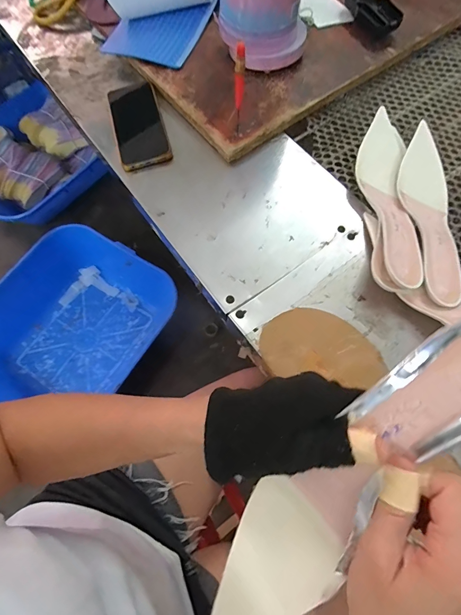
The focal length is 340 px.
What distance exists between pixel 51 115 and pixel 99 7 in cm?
88.8

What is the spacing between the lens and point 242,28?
498 millimetres

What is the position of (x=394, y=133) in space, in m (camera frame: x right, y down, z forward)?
(0.223, -0.236, 0.464)

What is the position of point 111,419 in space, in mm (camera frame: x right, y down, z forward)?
(-93, 87, 265)

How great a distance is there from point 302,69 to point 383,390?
0.53m

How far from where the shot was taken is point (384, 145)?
0.46 meters

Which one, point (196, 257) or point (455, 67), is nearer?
point (196, 257)

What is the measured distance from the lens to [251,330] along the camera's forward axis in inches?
15.53

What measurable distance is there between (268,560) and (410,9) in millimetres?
790

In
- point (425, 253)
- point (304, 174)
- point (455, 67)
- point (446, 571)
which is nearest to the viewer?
point (446, 571)

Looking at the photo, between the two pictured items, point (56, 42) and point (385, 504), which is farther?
point (56, 42)

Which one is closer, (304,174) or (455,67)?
(304,174)

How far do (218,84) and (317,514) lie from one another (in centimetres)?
56.6

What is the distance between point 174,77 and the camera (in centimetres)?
52.8

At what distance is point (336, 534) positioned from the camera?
0.750ft

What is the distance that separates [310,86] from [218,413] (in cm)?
50.5

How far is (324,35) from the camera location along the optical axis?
559 mm

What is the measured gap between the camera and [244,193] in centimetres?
46.5

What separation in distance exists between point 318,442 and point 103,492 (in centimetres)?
34.6

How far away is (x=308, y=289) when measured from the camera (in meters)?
0.41

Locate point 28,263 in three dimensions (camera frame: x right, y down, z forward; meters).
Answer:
(-0.651, -0.141, 1.100)

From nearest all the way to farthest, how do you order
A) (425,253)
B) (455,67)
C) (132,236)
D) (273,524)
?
(273,524), (425,253), (455,67), (132,236)

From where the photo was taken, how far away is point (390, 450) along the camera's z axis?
209 millimetres
